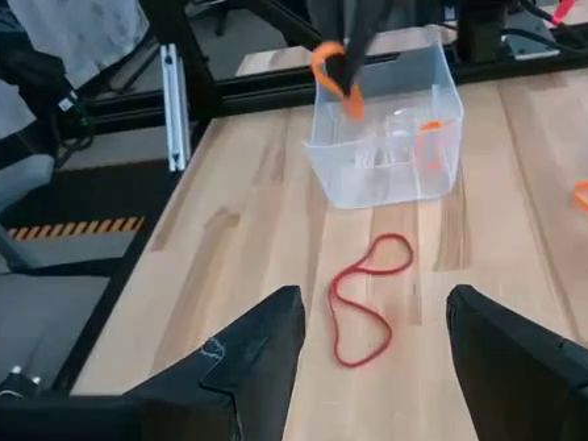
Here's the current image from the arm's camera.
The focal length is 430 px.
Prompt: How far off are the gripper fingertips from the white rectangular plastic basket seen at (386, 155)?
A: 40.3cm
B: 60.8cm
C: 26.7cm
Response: C: 26.7cm

